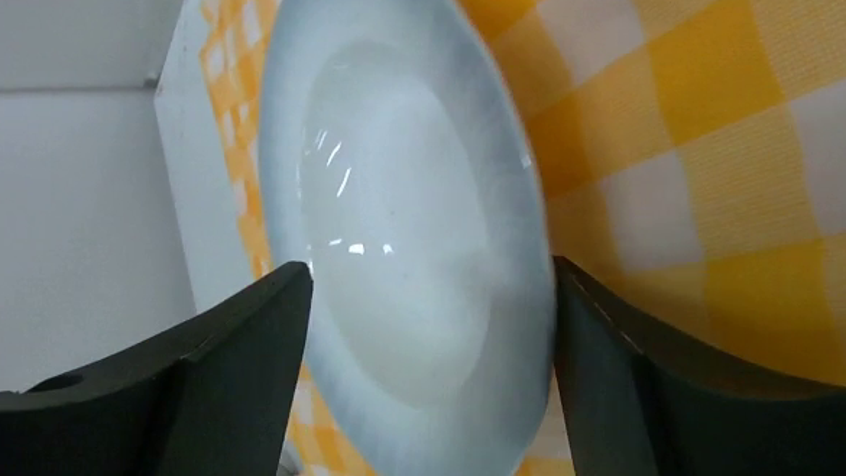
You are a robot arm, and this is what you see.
Q: To place the cloth near (x=686, y=7) at the white plate near (x=401, y=185), would a person move it down or up in the picture?
[A] up
[B] down
A: [B]
Q: In this image, would the white plate near (x=401, y=185) be right or left of the cloth near (x=686, y=7)?
[A] left
[B] right
A: [A]
Q: Moving the white plate near (x=401, y=185) so it sits at the cloth near (x=686, y=7): farther from the camera, or closer to the camera?
[A] closer
[B] farther
A: [A]
